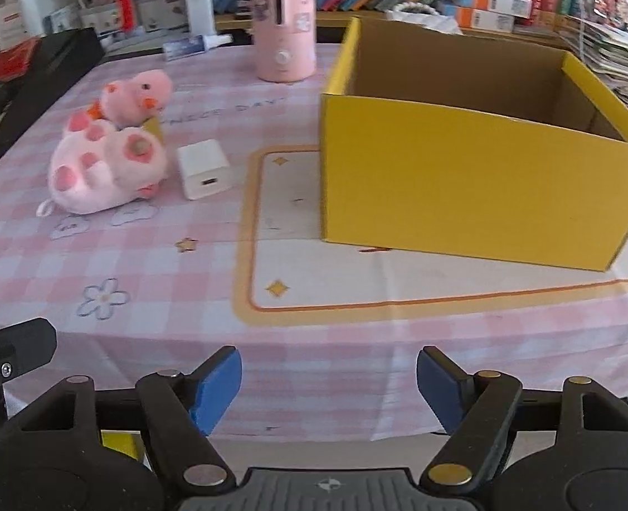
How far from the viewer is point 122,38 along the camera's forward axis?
2.322 feet

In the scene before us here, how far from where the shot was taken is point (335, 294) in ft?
0.898

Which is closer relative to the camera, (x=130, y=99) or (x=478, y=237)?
(x=478, y=237)

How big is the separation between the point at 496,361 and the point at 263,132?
1.035 ft

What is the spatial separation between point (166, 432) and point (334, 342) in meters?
0.186

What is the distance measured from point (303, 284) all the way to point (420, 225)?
0.090 m

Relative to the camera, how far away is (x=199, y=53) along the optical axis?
2.068ft

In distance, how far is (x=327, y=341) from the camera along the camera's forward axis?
0.817 ft

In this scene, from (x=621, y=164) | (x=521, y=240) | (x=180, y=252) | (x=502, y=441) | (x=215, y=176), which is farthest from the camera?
(x=215, y=176)

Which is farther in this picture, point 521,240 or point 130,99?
point 130,99

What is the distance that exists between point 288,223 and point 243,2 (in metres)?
0.549

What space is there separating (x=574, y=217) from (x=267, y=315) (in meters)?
0.220

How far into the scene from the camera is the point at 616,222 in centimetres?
24.4

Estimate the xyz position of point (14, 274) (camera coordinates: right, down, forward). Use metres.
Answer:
(-0.254, 0.016, 0.287)

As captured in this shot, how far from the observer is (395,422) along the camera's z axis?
12.68 inches

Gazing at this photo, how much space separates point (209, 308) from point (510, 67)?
1.218ft

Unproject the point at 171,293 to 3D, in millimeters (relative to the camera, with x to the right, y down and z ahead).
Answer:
(-98, 26, 275)

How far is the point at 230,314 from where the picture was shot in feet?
0.865

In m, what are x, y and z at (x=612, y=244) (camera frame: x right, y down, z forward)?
(0.227, -0.009, 0.259)

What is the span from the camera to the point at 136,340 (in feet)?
0.826

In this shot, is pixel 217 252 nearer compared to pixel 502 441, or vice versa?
pixel 502 441

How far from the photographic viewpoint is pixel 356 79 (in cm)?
41.4

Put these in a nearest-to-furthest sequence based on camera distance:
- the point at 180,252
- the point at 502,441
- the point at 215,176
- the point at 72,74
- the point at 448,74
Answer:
the point at 502,441
the point at 180,252
the point at 215,176
the point at 448,74
the point at 72,74
